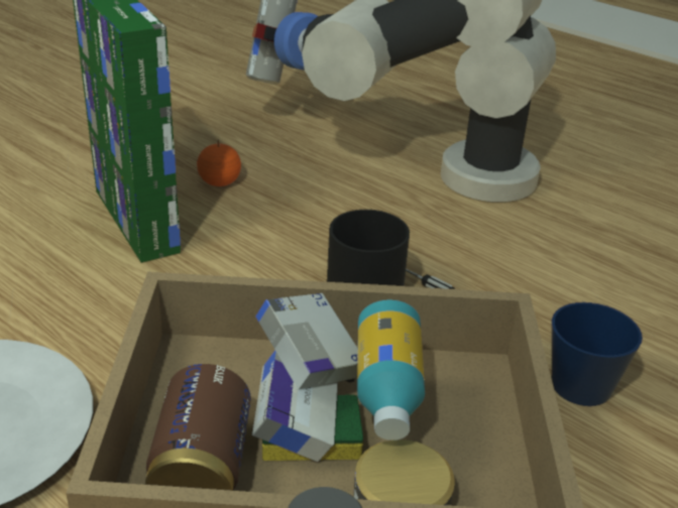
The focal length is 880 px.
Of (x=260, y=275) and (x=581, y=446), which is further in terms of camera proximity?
(x=260, y=275)

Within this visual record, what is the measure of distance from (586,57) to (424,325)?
0.967m

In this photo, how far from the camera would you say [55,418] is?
828 millimetres

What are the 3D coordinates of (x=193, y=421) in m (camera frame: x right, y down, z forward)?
(-0.122, 0.141, 0.734)

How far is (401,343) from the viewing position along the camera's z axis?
795 mm

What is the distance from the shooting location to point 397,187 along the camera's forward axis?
1.248 m

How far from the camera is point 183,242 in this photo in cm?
110.7

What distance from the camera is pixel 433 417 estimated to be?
2.839ft

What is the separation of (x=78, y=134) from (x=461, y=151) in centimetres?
58.4

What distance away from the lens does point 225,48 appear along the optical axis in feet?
5.467

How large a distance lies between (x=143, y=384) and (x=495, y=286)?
1.428ft

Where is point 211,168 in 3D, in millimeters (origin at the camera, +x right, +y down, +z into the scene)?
(-174, -116, 1193)

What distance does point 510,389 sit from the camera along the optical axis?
0.905m

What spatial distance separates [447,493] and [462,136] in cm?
76.3

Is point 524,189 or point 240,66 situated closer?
point 524,189

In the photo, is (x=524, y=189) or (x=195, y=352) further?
(x=524, y=189)

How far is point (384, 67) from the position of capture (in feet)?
3.708
